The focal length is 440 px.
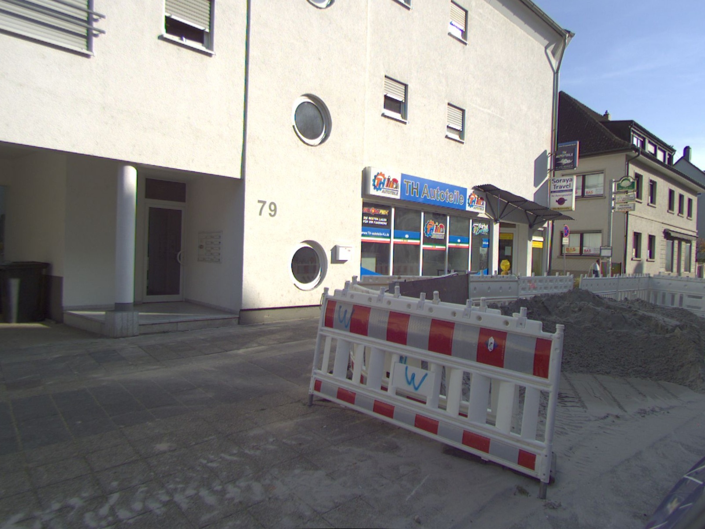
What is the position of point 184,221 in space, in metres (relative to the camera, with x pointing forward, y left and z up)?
(9.79, 3.79, 0.94)

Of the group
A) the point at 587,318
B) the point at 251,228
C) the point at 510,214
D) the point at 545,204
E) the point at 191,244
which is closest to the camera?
the point at 587,318

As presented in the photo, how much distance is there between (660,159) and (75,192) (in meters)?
28.8

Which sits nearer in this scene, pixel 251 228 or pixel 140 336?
pixel 140 336

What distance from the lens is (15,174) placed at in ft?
31.1

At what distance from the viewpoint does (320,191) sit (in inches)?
353

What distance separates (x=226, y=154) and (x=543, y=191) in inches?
482

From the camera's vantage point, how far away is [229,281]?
27.1ft

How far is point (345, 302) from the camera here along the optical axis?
13.5 ft

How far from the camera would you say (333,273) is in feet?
30.4

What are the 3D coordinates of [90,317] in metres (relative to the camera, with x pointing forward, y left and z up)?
(7.09, 4.28, -0.83)

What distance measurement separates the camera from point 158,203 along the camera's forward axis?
30.8 feet

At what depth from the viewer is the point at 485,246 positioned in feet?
44.7

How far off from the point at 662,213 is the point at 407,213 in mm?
20755

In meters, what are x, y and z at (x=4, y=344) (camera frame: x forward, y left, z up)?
(5.77, 4.64, -1.03)

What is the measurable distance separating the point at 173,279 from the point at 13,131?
5328 millimetres

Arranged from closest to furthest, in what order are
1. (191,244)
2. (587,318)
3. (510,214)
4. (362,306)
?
(362,306), (587,318), (191,244), (510,214)

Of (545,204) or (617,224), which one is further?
(617,224)

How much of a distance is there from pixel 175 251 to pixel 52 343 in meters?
4.02

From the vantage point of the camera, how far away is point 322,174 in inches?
355

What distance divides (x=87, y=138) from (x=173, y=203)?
345cm

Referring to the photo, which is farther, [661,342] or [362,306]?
[661,342]

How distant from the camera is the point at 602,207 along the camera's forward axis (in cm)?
2403
